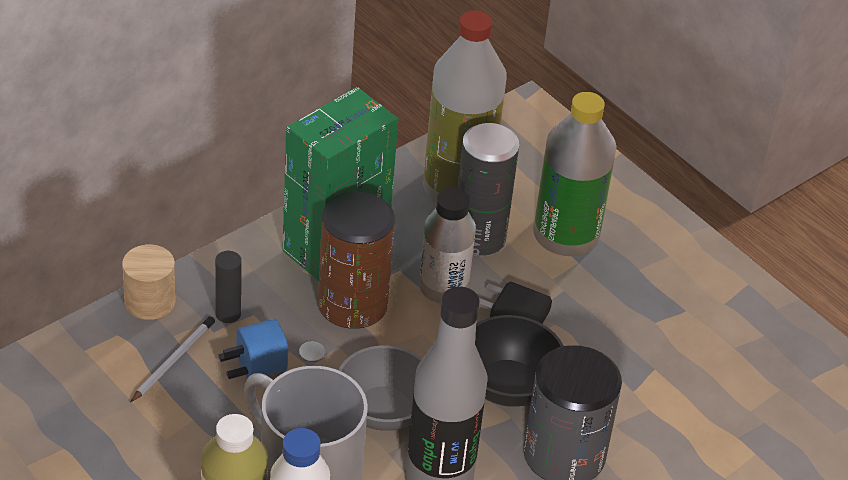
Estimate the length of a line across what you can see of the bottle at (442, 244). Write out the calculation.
True size ~ 4.6 cm
Edges: (423, 242), (472, 248)
Apparent size = sqrt((472 - 423)**2 + (248 - 242)**2) = 49 px
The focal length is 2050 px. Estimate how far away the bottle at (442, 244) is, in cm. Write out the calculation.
Distance from the camera = focal length * true size / apparent size = 2050 * 4.6 / 49 = 192.4 cm
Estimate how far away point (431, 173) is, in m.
2.025
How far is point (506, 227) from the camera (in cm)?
198.3
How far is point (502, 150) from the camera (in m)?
1.906
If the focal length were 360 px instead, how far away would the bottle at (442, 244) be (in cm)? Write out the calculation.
Distance from the camera = focal length * true size / apparent size = 360 * 4.6 / 49 = 33.8 cm
